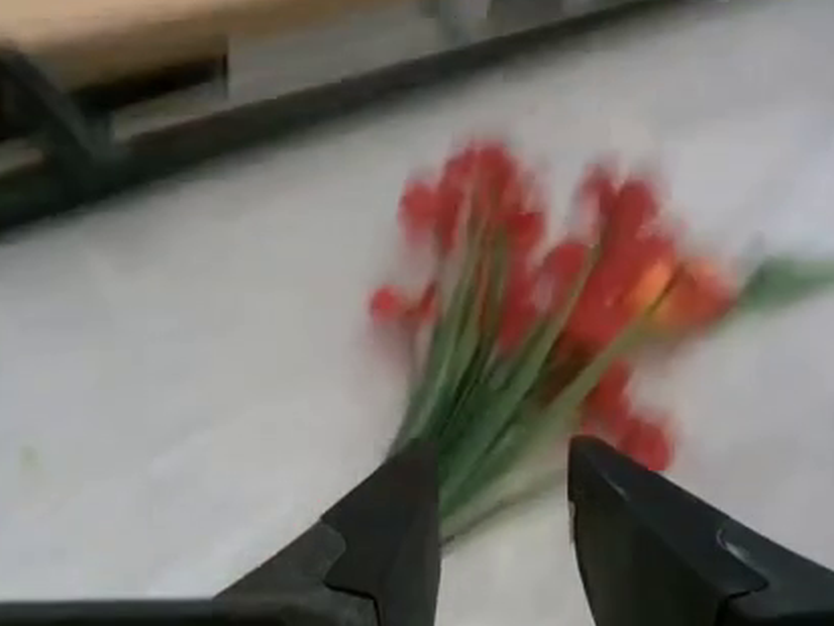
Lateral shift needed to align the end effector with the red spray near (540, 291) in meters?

Best guess: 0.030 metres right.

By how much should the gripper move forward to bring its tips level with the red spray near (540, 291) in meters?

0.174 metres along the approach axis.

